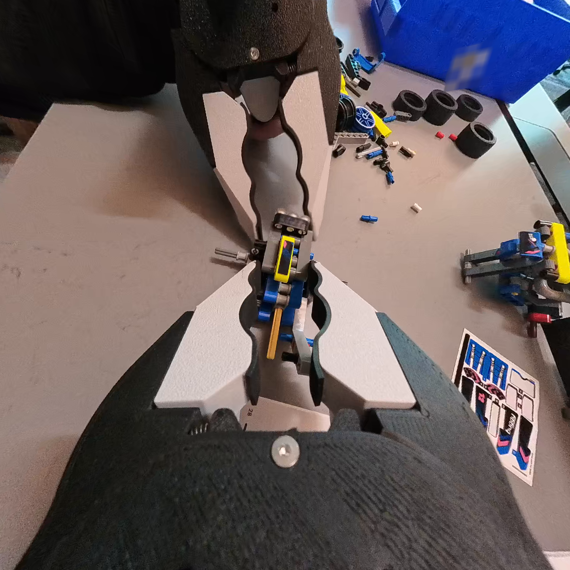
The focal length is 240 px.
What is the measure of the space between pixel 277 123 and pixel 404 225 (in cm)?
15.7

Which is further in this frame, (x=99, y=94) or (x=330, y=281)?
(x=99, y=94)

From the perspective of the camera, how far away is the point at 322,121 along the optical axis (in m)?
0.152

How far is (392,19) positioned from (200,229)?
0.418 meters

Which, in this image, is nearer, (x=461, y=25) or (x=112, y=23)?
(x=112, y=23)

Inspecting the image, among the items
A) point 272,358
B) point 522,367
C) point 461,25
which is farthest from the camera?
point 461,25

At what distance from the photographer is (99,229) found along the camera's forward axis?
170 mm

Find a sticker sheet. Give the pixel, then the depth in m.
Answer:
[496,404], 0.193 m

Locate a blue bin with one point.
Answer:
(478,40)

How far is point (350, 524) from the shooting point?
0.133ft

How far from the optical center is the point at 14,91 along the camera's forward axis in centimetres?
18.6

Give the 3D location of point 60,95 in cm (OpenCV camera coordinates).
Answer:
(-18.4, -15.5, 19.6)

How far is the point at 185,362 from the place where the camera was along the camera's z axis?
0.073m

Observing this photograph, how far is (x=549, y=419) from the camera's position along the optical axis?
19.9cm

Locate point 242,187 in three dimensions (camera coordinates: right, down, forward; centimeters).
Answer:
(-2.9, -6.7, 16.4)

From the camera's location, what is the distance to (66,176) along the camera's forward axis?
0.586ft

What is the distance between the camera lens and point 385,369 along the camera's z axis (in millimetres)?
71

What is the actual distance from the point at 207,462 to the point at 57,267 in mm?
175

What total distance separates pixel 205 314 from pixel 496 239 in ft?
1.105
